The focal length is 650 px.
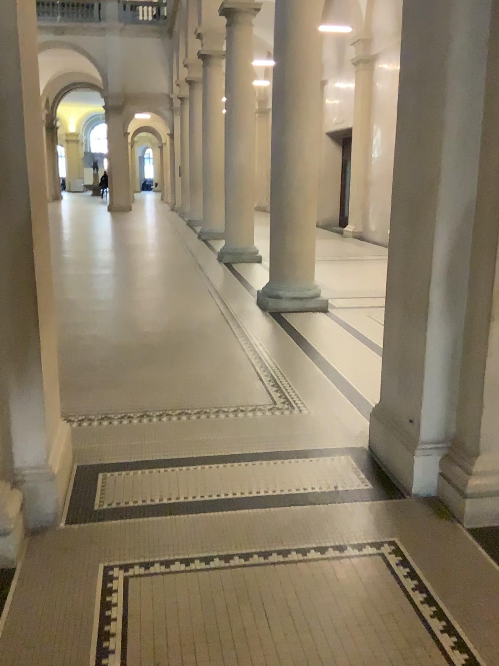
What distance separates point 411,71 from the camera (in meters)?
3.08

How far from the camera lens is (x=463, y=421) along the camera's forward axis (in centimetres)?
301

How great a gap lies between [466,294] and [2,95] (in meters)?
2.10

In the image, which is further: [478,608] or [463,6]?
[463,6]

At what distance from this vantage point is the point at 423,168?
2.99 meters

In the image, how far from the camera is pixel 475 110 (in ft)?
8.98

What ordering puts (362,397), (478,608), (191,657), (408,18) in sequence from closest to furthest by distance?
(191,657)
(478,608)
(408,18)
(362,397)

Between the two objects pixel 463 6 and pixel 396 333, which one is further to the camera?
pixel 396 333

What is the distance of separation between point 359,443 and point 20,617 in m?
2.12

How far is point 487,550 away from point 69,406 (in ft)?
8.76

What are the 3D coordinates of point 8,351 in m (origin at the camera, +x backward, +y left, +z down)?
(-2.64, 0.98, 0.08)

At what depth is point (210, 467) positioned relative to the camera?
3.45 m

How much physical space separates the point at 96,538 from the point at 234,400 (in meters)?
1.73

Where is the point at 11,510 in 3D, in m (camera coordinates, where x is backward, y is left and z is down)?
(-2.65, 0.97, 0.72)

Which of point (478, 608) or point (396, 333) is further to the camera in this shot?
point (396, 333)

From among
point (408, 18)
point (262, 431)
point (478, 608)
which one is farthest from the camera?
point (262, 431)

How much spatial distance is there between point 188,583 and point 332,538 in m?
0.67

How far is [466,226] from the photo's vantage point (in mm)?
2843

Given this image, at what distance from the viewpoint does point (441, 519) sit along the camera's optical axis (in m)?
2.98

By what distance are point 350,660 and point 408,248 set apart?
1.90 m

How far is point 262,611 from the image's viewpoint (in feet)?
7.66

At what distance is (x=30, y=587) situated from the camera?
2.44m

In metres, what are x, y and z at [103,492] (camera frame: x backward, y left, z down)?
(-3.19, 0.72, 0.78)
